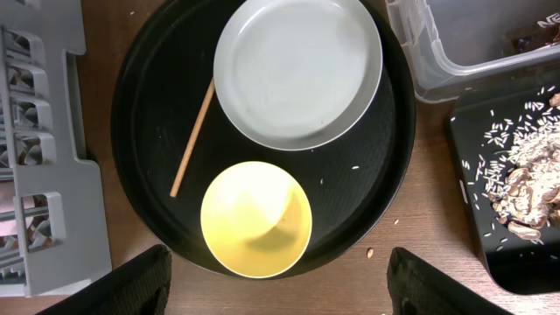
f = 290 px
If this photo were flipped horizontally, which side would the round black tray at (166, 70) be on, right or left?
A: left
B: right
B
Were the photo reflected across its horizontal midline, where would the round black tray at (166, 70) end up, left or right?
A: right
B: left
B
